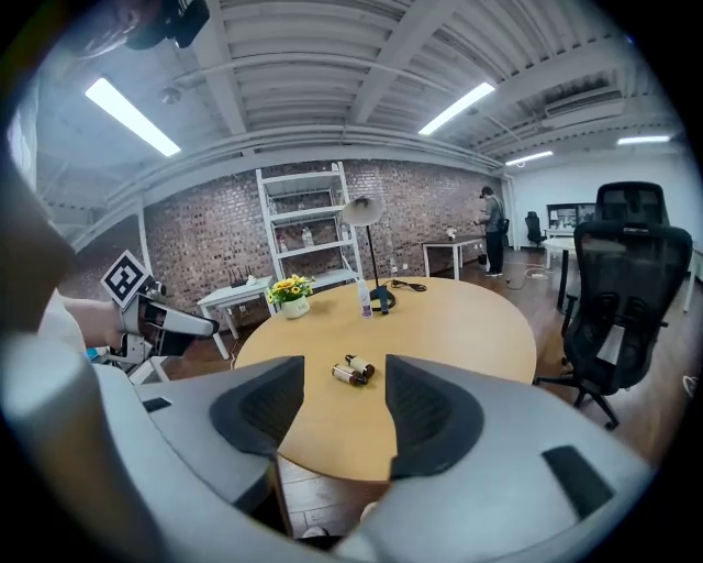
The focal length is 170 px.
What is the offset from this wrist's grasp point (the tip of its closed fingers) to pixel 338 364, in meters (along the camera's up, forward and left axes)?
(-0.148, 0.239, 0.013)

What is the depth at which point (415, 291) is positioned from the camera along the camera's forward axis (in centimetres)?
75.4

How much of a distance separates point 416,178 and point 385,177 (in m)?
0.76

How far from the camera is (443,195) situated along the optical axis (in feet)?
10.38

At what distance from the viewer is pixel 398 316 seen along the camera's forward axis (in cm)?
57.0

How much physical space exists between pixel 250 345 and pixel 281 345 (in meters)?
0.14

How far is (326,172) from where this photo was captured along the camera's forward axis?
5.836 ft

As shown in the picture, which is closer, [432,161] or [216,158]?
[216,158]

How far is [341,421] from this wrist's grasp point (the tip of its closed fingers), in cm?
24.0

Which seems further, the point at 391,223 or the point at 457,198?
the point at 457,198

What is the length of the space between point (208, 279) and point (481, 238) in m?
4.76

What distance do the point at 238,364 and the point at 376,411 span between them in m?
0.43

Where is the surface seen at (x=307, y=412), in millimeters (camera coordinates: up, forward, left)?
(-263, 258, 78)

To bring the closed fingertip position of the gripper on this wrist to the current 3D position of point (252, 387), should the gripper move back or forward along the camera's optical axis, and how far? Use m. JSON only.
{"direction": "back", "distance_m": 0.056}

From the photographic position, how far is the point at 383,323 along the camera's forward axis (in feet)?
1.77

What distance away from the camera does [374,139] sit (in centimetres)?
218.0

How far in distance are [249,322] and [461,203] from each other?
506.7 cm

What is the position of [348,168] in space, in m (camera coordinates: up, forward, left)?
(1.781, 2.501, -0.015)

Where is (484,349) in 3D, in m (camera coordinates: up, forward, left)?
(-0.176, 0.309, -0.326)

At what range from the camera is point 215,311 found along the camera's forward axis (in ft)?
7.10

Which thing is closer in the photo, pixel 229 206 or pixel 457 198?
pixel 229 206

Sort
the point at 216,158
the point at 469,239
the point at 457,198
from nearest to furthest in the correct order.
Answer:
the point at 216,158 → the point at 469,239 → the point at 457,198

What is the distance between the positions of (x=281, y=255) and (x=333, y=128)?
1.84m

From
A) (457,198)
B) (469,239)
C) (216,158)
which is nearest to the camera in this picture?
(216,158)

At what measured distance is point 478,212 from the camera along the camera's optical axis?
3.60 m

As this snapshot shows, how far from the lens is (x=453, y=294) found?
63.9cm

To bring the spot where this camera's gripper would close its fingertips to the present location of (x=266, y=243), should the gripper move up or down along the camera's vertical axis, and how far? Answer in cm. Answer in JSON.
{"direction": "up", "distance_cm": 52.3}
